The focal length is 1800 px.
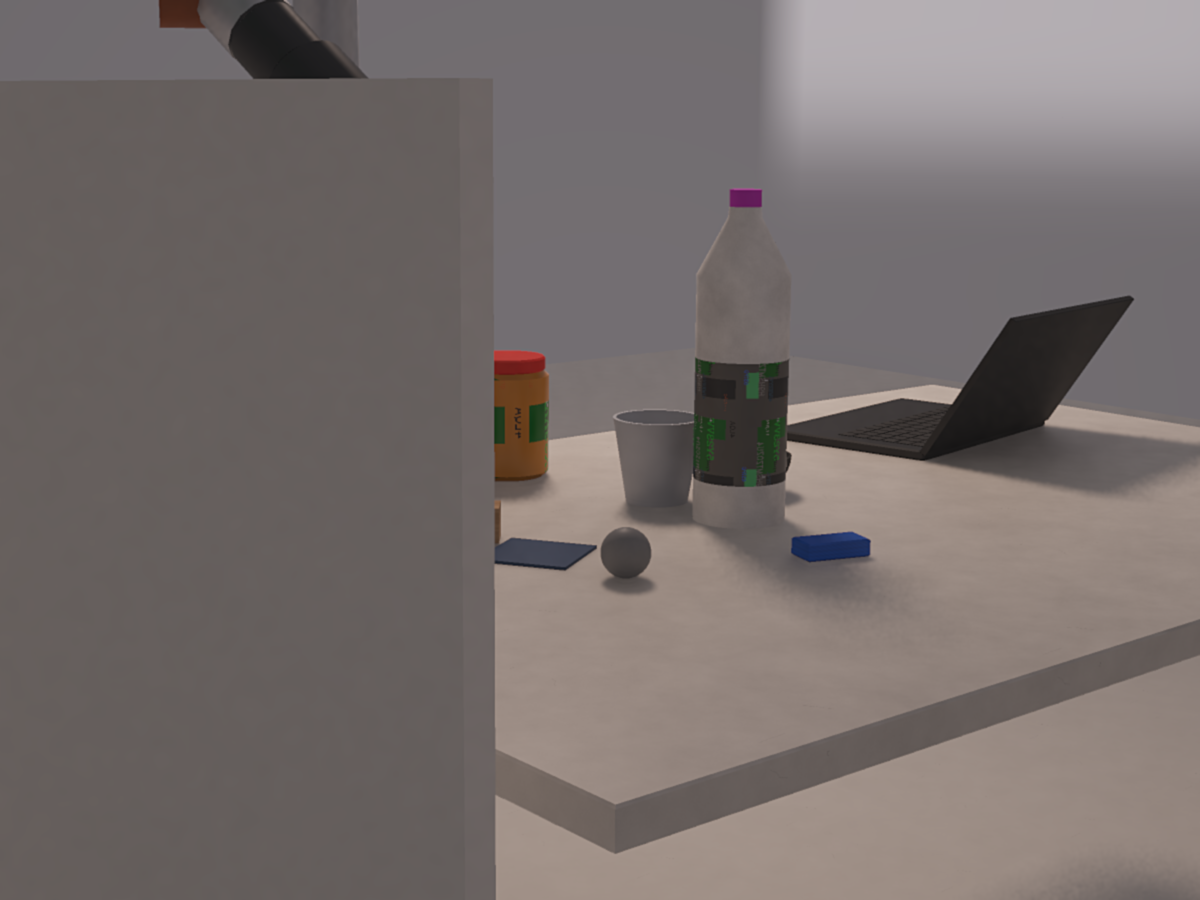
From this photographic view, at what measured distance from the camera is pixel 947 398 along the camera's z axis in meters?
2.417

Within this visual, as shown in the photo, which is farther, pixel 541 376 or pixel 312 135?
pixel 541 376

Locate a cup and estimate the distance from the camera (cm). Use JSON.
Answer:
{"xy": [655, 456], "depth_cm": 174.0}

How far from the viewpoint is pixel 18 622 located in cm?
137.7

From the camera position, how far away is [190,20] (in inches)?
52.51

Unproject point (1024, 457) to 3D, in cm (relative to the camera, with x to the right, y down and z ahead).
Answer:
(47.7, 0.8, 201.9)

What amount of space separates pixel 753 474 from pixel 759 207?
0.246 meters

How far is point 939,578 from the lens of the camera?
59.22 inches

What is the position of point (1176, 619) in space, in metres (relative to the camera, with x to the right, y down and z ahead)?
(0.446, 0.131, 1.390)

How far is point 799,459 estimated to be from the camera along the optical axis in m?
1.998

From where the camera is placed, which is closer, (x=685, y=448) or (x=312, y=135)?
(x=312, y=135)

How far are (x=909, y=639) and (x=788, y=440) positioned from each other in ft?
2.575

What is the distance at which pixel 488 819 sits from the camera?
3.091 ft

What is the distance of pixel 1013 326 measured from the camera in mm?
1900

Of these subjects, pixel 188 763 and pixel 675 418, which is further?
pixel 675 418

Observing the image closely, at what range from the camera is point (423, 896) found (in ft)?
3.188

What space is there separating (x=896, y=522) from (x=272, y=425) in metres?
0.819

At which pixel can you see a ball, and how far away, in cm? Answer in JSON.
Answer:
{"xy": [625, 552], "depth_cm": 147.3}

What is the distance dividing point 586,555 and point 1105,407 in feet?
17.178
